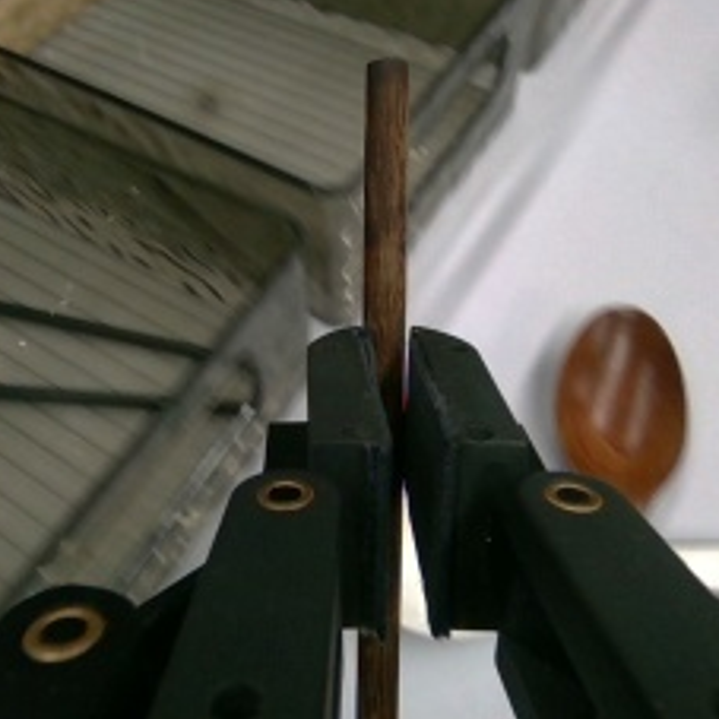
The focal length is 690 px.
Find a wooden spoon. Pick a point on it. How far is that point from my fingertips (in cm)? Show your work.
Where the fingertips would meet: pixel (388, 381), depth ≈ 11.2 cm
Wooden spoon: pixel (622, 384), depth ≈ 22.2 cm
Forward = object depth - fingertip depth = 22.2 - 11.2 = 11.0 cm
Right of the fingertips ≈ 8.6 cm
Down from the fingertips ≈ 0.8 cm
Total distance = √(forward² + right² + down²) = √(11.0² + 8.6² + 0.8²) = 14.0 cm
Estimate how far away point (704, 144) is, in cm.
30.4
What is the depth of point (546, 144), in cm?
31.0
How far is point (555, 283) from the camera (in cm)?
27.1
